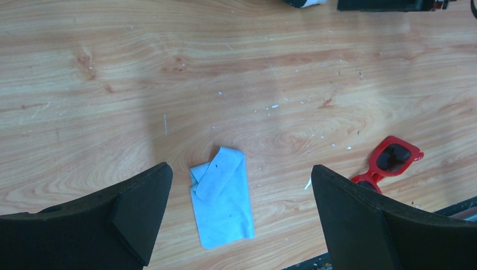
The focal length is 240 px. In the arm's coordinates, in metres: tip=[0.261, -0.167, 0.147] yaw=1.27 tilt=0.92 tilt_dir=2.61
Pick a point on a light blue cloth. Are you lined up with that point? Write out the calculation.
Light blue cloth: at (219, 190)
Where the gripper would land, going straight down: (208, 154)
Gap right in the picture ≈ 0.012 m
Gap up in the picture ≈ -0.042 m
Picture right, in the arm's axes = (cos(yaw), sin(yaw)) = (cos(1.27), sin(1.27)) = (0.296, 0.955)
Picture up, in the arm's axes = (-sin(yaw), cos(yaw)) = (-0.955, 0.296)
Move = gap right · picture right + gap up · picture up = 0.012 · (0.296, 0.955) + (-0.042) · (-0.955, 0.296) = (0.044, -0.001) m
Goal = tip + move = (0.261, -0.167) + (0.044, -0.001) = (0.305, -0.168) m
Distance to move = √(0.044² + (-0.001)²) = 0.044 m
Lined up (within 0.02 m)? 0.044 ≥ 0.02, so no
